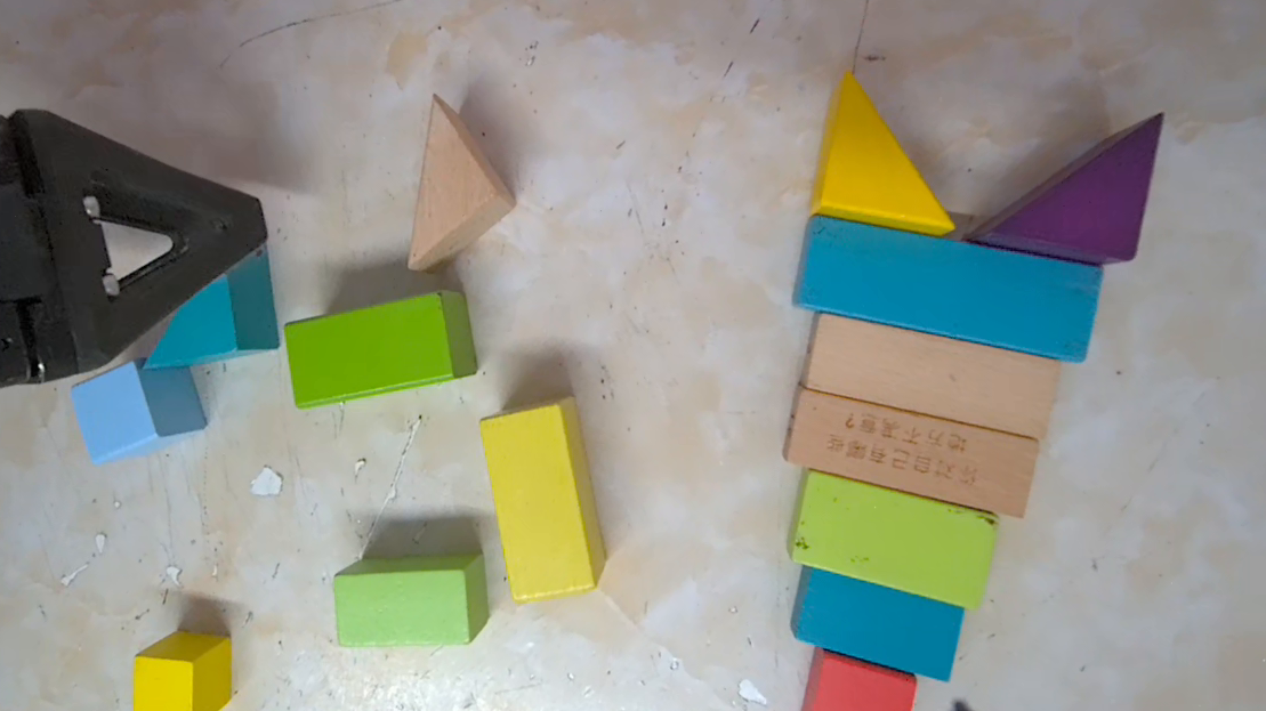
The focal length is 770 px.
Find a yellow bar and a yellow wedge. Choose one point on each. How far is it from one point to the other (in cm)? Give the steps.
Yellow bar: at (542, 500), depth: about 26.0 cm
Yellow wedge: at (873, 169), depth: about 24.1 cm
Offset in the image plane: about 14.5 cm
Depth offset = 26.0 - 24.1 = 1.9 cm
Total distance = sqrt(offset in the image plane^2 + depth offset^2) = sqrt(14.5^2 + 1.9^2) = 14.6 cm
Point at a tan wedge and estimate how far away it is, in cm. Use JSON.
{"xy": [457, 186], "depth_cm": 26.7}
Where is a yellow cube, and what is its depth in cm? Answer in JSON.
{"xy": [183, 677], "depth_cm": 28.9}
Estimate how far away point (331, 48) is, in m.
0.306
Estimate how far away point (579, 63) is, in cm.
28.9
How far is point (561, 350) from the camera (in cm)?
28.9
